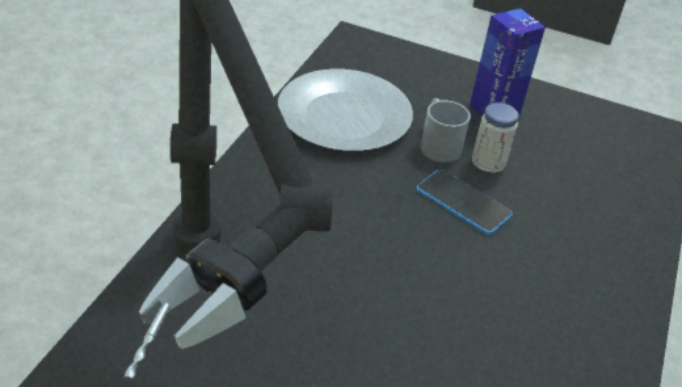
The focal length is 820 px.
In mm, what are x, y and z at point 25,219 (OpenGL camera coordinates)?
(-918, -76, -2388)

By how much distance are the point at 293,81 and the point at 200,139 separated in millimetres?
490

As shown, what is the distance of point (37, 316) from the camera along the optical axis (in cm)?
213.9

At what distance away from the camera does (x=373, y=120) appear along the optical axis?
5.107 feet

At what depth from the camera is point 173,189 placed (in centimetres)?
253.9

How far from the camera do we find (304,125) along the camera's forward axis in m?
1.519

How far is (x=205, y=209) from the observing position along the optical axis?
4.032 ft

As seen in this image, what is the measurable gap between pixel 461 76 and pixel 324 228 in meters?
0.809

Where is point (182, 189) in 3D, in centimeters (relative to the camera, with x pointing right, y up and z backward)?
(-23.1, 0.6, -120.2)

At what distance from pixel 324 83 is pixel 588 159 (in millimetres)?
520

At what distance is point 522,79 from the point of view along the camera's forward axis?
5.057 ft

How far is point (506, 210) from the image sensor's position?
1397 millimetres

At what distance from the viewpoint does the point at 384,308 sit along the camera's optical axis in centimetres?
122.6

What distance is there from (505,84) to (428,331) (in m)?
0.544

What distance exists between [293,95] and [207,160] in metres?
0.457

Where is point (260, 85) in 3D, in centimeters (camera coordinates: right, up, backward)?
(-10.0, 13.4, -101.9)

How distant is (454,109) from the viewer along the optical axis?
4.906 feet
